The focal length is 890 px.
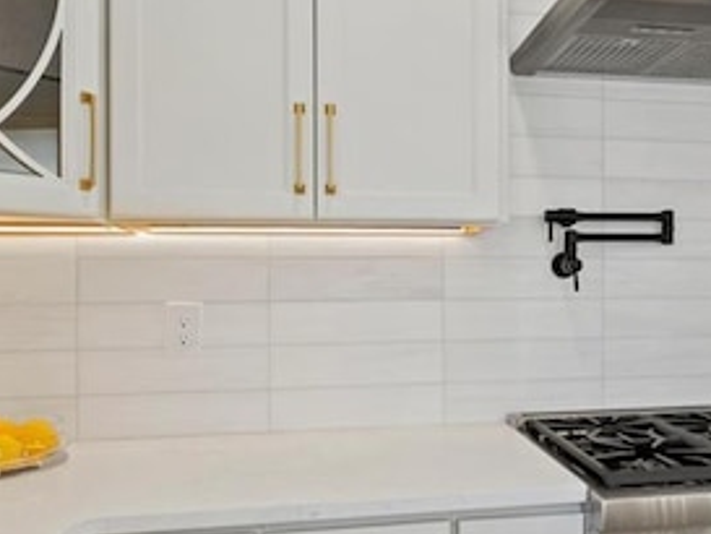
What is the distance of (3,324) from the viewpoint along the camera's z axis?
84.0 inches

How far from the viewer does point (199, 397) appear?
217 centimetres

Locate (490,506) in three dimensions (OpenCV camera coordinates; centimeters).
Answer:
(24, 42, 154)

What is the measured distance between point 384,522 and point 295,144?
774 mm

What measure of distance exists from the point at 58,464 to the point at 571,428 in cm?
109

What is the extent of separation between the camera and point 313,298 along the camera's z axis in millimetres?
2186

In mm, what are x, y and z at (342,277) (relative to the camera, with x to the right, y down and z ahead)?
(-24, 26, 2189)

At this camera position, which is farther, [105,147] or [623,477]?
[105,147]

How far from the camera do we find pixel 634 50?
1.98 m

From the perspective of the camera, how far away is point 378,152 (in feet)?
6.12

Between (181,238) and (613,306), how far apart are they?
3.52 ft

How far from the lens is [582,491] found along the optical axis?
60.5 inches

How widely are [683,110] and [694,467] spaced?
41.9 inches

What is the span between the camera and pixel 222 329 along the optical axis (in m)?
2.17

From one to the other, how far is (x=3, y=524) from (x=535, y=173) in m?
1.39

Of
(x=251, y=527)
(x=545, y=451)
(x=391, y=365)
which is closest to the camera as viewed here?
(x=251, y=527)

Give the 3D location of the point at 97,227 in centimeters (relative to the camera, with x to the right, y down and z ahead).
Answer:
(-54, -8, 204)

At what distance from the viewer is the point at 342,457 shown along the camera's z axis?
6.12 ft

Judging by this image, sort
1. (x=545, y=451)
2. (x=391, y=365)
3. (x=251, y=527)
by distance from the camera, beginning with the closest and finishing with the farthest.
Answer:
(x=251, y=527), (x=545, y=451), (x=391, y=365)

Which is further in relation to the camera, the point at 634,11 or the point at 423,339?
the point at 423,339

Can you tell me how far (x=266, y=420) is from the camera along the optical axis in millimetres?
2169

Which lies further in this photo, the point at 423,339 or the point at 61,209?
the point at 423,339

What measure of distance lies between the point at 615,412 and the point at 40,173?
1398 millimetres
